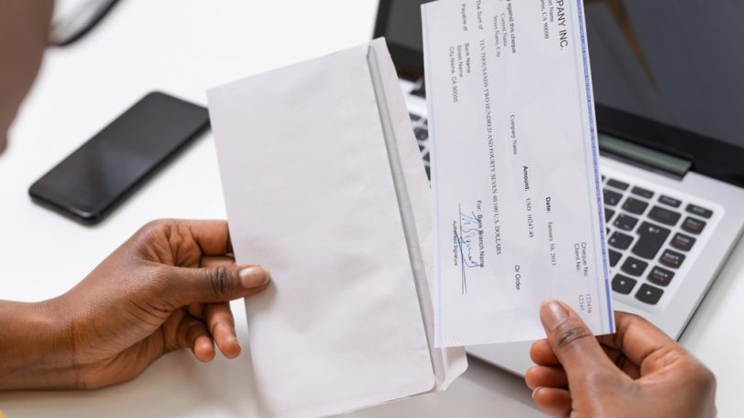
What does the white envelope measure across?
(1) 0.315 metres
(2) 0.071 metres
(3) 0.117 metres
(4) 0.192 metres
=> (3) 0.117 metres
